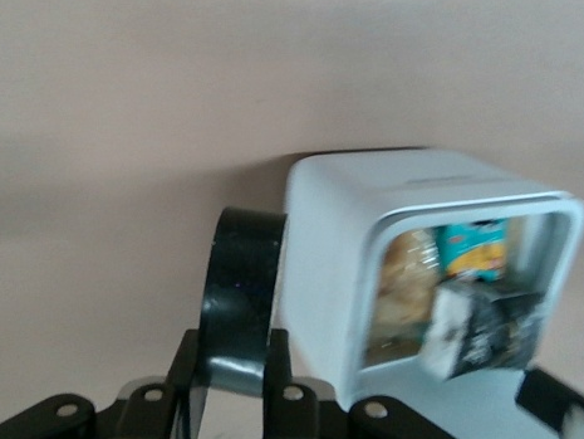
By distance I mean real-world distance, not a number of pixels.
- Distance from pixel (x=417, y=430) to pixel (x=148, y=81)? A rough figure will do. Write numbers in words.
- Twenty-five centimetres.
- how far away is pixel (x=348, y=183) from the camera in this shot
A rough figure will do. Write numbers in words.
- Twenty-nine centimetres.
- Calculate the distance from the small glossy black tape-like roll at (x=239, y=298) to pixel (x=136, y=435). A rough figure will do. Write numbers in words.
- Four centimetres.
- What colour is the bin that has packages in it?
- The bin is white with a pale bluish tint.
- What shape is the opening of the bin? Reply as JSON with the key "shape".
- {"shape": "rounded rectangle"}
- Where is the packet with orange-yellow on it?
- inside the open bin
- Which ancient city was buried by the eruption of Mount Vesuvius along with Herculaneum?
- Pompeii
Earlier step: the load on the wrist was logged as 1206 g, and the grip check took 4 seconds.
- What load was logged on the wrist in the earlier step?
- 1206 g
